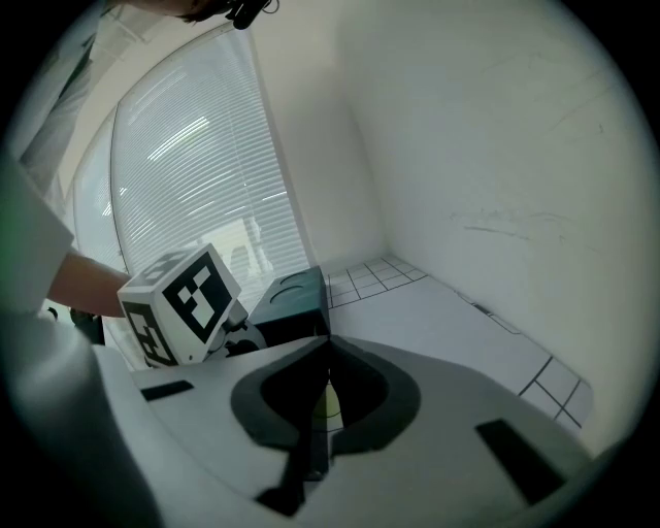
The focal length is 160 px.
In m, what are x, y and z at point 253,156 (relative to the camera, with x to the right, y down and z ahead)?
(-0.278, -0.380, 0.461)

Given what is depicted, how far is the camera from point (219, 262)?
0.374 feet

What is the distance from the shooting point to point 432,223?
27.9cm

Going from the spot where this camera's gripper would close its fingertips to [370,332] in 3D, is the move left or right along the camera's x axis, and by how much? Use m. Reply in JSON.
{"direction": "right", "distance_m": 0.073}

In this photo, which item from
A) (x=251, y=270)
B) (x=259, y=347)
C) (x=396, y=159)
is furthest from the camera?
(x=251, y=270)

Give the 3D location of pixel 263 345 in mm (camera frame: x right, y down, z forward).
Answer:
(-88, 109, 180)

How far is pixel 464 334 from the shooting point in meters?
0.165

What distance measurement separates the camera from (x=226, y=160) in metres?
0.457

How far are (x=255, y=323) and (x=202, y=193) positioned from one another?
577mm

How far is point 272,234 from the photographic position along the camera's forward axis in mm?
534

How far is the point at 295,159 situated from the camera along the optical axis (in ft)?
1.471

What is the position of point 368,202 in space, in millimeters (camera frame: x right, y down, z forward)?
(128, -201, 499)

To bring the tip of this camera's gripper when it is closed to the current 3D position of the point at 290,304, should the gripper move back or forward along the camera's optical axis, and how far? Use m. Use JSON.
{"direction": "forward", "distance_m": 0.169}

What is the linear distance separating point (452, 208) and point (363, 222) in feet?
1.035

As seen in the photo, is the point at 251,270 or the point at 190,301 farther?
the point at 251,270

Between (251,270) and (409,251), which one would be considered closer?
(409,251)

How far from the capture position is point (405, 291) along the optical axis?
31.3 cm

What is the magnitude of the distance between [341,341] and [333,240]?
0.446 m

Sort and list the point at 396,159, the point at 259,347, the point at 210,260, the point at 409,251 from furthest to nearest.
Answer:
the point at 409,251
the point at 396,159
the point at 259,347
the point at 210,260

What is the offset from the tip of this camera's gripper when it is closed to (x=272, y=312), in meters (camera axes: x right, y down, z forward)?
(-0.097, 0.039, 0.157)

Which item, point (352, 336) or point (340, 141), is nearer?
point (352, 336)

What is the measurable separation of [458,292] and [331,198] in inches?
17.02

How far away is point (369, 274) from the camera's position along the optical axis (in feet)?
1.456

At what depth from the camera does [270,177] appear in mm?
485

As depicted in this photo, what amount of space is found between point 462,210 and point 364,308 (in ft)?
0.819

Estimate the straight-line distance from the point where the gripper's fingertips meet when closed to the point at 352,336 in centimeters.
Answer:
16.4

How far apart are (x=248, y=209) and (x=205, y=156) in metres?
0.305
